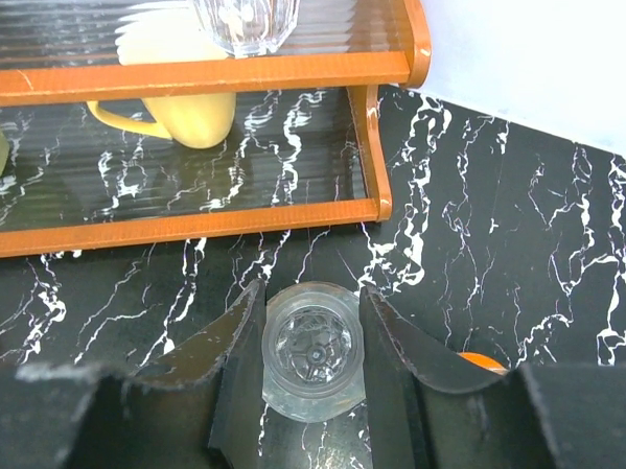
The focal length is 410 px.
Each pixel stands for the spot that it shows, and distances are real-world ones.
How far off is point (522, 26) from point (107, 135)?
398 mm

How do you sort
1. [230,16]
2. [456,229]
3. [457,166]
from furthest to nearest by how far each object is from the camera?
[457,166] → [456,229] → [230,16]

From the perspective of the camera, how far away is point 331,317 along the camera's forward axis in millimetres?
163

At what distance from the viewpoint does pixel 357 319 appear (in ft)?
0.53

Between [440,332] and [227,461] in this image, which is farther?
[440,332]

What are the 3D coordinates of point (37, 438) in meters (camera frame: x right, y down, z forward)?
(-0.022, 0.016, 0.032)

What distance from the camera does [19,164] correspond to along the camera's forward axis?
0.39m

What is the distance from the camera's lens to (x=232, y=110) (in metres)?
0.36

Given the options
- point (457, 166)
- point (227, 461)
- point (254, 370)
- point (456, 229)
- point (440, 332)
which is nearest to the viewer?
point (227, 461)

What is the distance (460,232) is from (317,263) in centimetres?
14.4

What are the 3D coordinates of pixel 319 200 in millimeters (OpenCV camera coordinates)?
(6, -33, 397)

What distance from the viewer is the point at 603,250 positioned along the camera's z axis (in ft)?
1.30

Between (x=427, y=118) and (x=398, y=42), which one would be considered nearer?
(x=398, y=42)

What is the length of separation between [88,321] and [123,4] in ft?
0.81

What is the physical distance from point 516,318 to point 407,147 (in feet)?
0.65

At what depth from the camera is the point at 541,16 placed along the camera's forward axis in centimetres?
33.6

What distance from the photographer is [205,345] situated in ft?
0.30

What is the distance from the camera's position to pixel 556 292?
37.8 cm

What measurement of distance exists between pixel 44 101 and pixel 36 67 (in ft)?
0.09

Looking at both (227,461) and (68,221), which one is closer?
(227,461)

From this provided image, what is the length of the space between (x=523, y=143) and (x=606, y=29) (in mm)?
129

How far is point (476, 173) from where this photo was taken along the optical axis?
0.42 meters

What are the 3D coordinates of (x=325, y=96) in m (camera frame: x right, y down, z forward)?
(0.014, -0.148, 0.441)
